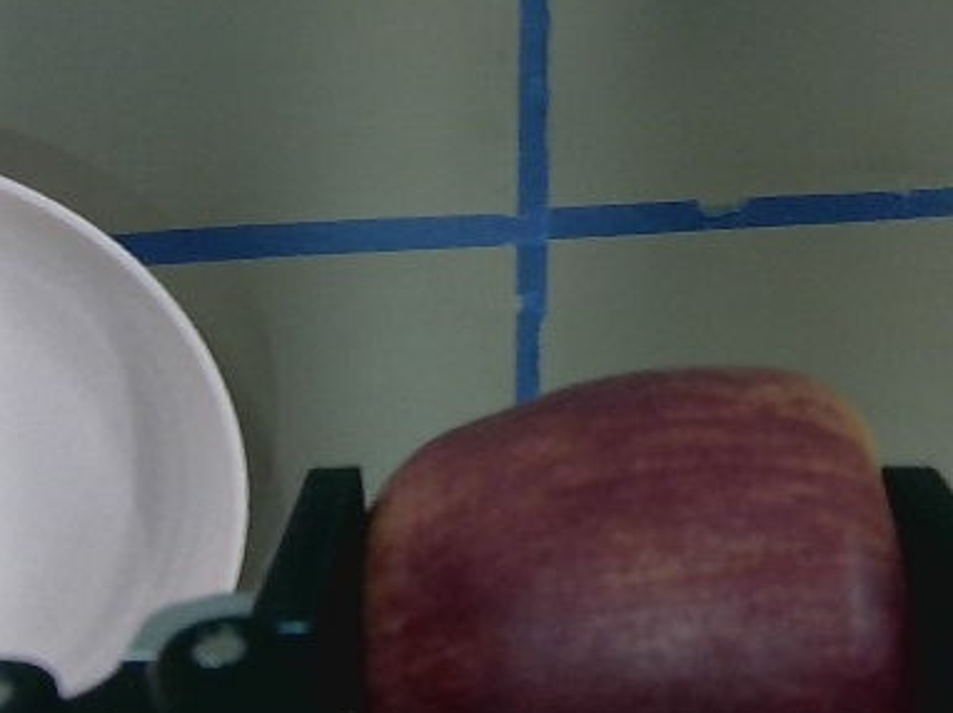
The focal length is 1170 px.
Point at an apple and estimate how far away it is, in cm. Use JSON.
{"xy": [634, 641], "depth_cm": 13.1}
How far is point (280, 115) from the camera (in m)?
0.326
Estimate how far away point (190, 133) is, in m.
0.321
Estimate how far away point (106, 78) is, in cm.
31.3
